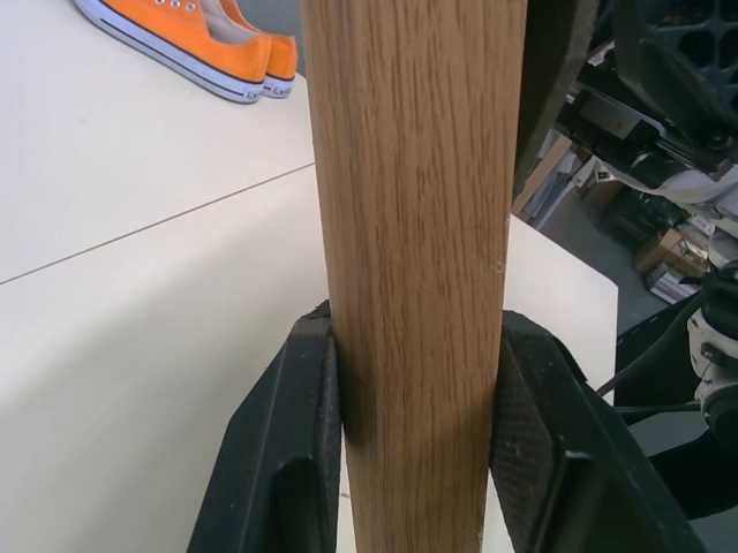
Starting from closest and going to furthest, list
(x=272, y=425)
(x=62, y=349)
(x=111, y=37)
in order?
(x=272, y=425), (x=62, y=349), (x=111, y=37)

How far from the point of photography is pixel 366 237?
71 millimetres

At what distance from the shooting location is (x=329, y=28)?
0.065 meters

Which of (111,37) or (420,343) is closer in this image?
(420,343)

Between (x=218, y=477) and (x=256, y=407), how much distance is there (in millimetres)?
10

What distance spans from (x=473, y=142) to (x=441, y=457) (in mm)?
54

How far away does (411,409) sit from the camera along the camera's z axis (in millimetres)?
78

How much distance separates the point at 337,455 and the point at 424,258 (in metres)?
0.036

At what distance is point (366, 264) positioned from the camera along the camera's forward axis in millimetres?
72

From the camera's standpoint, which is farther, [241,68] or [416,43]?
[241,68]

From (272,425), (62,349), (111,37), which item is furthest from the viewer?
(111,37)

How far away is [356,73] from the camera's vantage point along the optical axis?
6.5cm

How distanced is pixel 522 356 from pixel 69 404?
21.8 cm

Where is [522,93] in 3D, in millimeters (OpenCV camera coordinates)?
(25, -30, 72)

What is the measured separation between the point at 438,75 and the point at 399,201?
1.9cm

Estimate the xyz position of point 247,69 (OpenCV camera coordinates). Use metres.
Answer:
(-0.133, -0.230, 0.495)

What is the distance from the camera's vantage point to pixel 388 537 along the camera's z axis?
8.9cm

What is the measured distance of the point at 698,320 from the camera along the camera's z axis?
310mm

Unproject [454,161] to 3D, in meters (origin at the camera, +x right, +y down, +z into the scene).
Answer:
(0.013, -0.018, 0.069)

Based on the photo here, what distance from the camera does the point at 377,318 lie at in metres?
0.074

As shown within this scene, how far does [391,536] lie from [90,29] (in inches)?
22.59

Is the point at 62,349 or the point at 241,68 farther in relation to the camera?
the point at 241,68

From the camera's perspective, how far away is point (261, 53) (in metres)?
0.499
